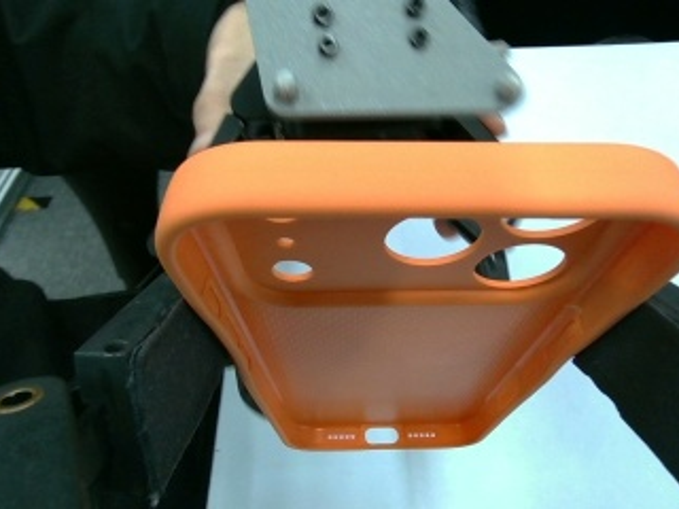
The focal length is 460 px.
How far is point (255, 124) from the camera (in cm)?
15.3
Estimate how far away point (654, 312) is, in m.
0.07
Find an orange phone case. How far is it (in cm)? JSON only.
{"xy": [391, 348], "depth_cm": 9.8}
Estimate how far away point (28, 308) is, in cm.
31.3
